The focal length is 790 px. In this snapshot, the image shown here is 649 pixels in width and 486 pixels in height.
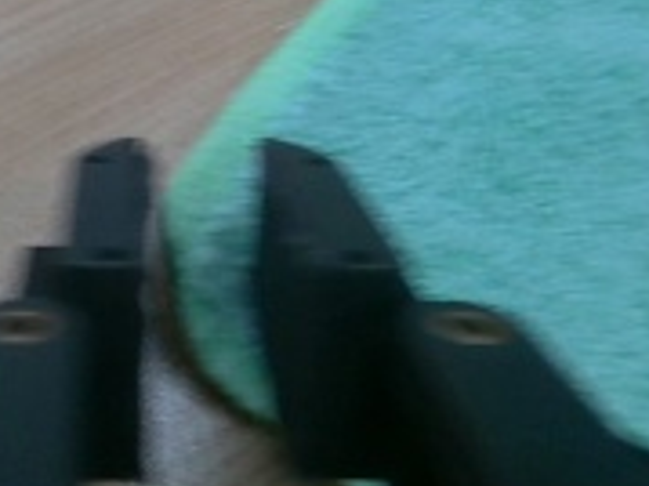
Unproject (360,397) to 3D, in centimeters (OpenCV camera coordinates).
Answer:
(0.3, 1.6, 8.3)

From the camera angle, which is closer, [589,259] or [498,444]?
[498,444]

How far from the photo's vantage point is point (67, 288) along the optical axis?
7.4 cm

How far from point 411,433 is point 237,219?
3.8 centimetres

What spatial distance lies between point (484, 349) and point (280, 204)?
2.8 cm

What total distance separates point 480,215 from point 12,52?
0.077 metres

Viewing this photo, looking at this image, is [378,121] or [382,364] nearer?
[382,364]

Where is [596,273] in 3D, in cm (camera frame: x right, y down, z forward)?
(3.4, 0.4, 11.0)

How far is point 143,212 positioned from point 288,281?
17 millimetres

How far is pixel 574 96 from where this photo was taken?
0.124 m

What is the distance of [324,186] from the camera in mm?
94

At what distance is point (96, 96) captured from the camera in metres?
0.122

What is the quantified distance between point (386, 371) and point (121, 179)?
0.037 metres

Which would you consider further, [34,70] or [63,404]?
[34,70]

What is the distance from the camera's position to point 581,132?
12.1 centimetres

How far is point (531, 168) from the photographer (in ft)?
0.378

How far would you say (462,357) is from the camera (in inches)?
2.89

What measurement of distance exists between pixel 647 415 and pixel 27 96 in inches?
3.78

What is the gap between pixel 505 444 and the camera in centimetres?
6.4

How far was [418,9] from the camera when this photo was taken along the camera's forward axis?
133mm

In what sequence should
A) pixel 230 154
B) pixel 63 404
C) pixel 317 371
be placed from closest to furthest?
pixel 63 404, pixel 317 371, pixel 230 154

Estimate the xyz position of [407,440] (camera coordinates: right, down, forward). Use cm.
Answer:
(0.7, 1.8, 7.8)

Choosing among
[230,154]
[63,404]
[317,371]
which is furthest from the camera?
[230,154]
